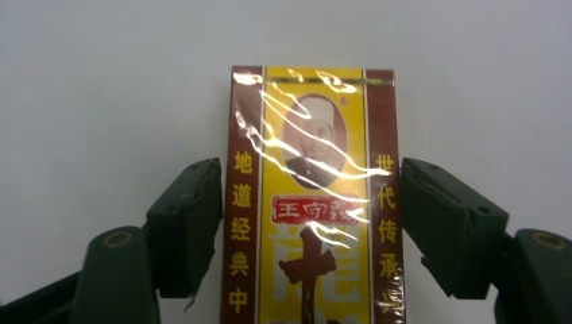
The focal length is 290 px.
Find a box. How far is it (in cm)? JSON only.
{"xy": [312, 263], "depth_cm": 8.4}
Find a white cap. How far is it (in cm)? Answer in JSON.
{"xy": [316, 107], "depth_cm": 9.0}
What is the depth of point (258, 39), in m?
0.134
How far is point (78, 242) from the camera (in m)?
0.118
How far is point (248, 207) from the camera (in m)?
0.086
